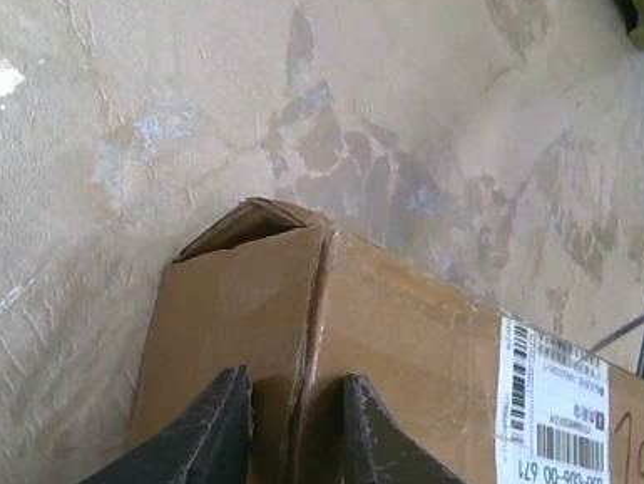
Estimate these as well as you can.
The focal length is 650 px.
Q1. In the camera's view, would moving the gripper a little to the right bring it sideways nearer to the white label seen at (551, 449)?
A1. yes

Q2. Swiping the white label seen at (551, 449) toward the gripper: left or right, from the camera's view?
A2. left

